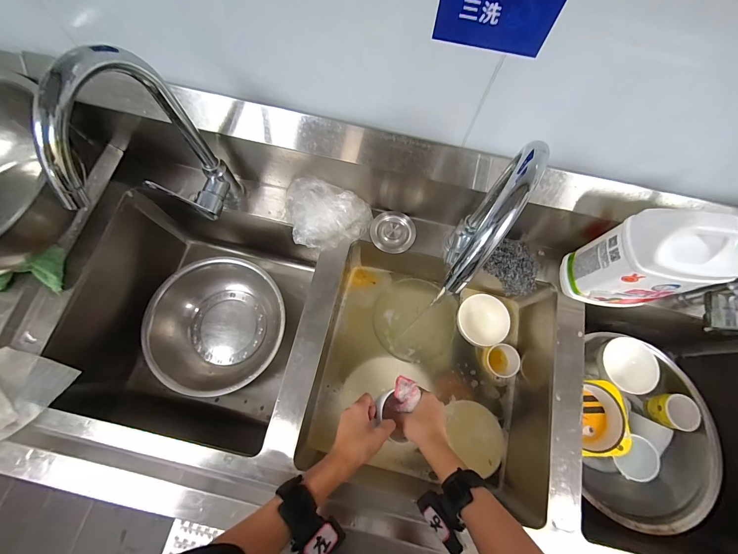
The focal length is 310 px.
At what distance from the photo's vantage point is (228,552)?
30.6 cm

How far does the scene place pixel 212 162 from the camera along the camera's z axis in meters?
0.516

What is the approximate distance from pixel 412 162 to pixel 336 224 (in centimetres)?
17.2

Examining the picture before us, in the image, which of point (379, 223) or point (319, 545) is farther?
point (379, 223)

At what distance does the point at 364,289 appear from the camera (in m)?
0.724

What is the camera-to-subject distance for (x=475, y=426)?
640 millimetres

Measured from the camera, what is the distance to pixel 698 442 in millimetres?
650

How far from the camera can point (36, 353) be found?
528 millimetres

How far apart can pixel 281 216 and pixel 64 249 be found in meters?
0.382

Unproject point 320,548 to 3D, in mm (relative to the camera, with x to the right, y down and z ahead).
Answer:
(-55, 308, 356)

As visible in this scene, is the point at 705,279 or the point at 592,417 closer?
the point at 705,279

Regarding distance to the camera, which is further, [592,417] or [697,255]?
[592,417]

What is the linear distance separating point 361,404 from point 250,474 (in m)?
0.202

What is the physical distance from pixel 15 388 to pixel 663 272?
0.966 m

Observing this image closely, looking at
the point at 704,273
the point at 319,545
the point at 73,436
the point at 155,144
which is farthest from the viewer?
the point at 155,144

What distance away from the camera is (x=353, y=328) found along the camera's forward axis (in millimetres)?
699

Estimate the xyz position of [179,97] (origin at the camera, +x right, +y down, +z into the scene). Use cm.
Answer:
(-28.0, -26.6, 46.5)

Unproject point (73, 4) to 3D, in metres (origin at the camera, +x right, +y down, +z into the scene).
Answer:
(-0.411, -0.380, 0.438)

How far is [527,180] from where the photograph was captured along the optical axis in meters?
0.268

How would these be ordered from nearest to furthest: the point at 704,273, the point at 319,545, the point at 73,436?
the point at 319,545, the point at 704,273, the point at 73,436

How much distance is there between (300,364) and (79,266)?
439mm

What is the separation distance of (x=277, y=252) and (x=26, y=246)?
0.426m

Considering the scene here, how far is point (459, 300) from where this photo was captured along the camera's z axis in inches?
28.62
